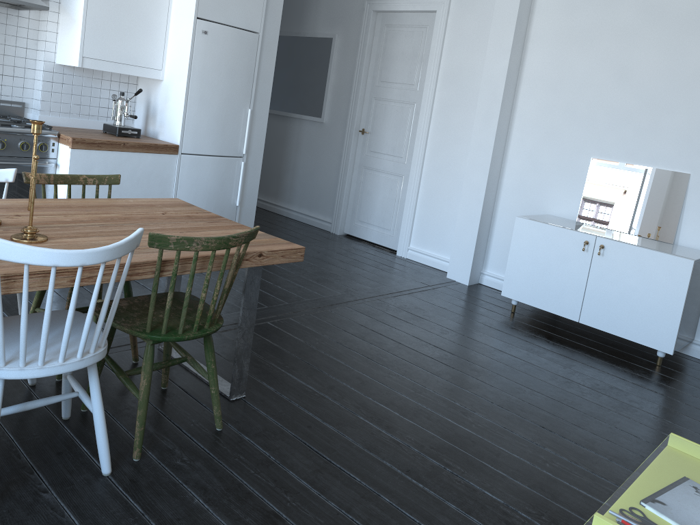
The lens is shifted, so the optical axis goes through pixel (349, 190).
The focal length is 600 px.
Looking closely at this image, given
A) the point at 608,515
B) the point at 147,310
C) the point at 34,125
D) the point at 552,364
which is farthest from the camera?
the point at 608,515

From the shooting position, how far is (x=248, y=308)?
2583 millimetres

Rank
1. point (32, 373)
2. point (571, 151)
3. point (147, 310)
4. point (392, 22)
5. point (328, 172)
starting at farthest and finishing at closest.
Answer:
1. point (328, 172)
2. point (392, 22)
3. point (571, 151)
4. point (147, 310)
5. point (32, 373)

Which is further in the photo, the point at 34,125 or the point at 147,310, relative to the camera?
the point at 147,310

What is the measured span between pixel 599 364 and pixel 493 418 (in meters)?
1.27

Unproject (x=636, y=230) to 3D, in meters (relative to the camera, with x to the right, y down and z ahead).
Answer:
(2.09, 0.29, 4.38)

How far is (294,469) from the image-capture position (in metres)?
2.20

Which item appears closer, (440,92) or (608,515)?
(440,92)

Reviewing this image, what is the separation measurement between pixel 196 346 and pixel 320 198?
11.9 ft

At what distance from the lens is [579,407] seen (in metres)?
3.08

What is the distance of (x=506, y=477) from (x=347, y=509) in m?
0.70

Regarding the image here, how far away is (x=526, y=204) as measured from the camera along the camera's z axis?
16.4 feet

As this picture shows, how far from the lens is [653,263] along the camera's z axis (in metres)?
3.83

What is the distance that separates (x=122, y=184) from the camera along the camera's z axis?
165 inches

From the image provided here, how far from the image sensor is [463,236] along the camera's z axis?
5.18m

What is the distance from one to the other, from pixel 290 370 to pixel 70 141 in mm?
2112

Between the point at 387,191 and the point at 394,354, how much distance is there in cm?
282

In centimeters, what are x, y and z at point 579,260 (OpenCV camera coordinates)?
(158, 48, 415)

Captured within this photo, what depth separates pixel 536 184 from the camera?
16.2 feet

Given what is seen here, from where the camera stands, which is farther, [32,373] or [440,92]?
[440,92]

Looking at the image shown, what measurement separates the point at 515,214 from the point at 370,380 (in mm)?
2537

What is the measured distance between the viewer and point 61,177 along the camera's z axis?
285cm

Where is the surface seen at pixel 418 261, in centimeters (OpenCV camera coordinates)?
(65, 67, 572)
